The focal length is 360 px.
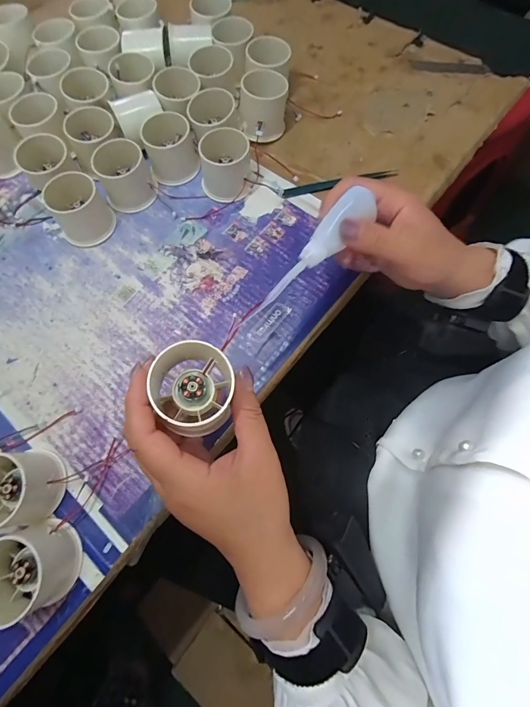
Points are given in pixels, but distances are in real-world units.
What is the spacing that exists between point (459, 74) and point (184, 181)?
1.219 feet

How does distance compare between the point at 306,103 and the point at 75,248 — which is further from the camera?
the point at 306,103

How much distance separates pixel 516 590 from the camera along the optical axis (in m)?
0.186

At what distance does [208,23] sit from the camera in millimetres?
391

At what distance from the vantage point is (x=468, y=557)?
0.206 m

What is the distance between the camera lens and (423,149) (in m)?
0.400

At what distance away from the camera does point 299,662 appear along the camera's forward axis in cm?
23.5

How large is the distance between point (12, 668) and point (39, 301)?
0.951ft

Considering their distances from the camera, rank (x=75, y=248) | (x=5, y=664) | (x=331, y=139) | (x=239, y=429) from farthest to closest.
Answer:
(x=331, y=139)
(x=75, y=248)
(x=5, y=664)
(x=239, y=429)

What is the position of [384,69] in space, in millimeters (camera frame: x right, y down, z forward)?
(151, -365, 438)

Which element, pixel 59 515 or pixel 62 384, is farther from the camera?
pixel 62 384

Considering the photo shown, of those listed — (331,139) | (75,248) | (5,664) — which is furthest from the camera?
(331,139)

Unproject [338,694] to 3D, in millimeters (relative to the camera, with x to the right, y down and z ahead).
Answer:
(42, 201, 235)

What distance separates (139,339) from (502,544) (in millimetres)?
297

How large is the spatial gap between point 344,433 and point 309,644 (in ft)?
0.539

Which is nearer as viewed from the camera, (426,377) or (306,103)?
(426,377)

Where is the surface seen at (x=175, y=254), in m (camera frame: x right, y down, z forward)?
(-0.094, -0.105, 0.359)

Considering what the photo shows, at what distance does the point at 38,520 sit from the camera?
0.284 meters

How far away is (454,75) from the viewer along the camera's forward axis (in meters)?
0.436

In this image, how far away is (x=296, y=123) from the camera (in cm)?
41.0

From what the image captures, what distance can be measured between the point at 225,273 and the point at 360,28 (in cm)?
41.4

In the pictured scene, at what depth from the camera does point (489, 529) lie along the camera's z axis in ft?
0.682

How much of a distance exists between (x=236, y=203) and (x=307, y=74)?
0.221 metres
